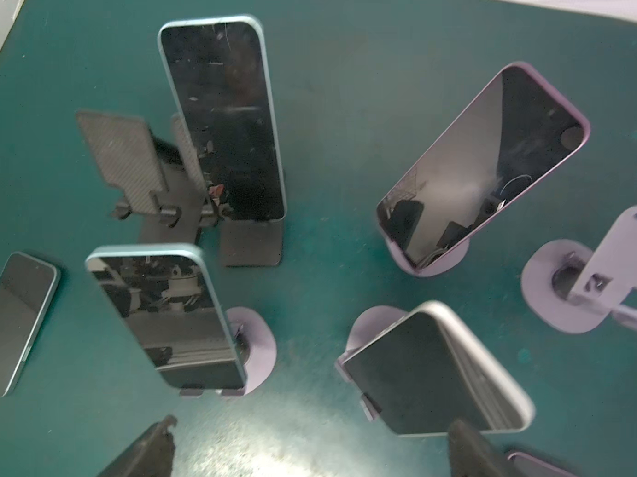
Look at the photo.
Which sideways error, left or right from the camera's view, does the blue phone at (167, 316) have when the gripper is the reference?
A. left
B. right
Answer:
A
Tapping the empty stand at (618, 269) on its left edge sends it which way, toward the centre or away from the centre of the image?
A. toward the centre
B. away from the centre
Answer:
B
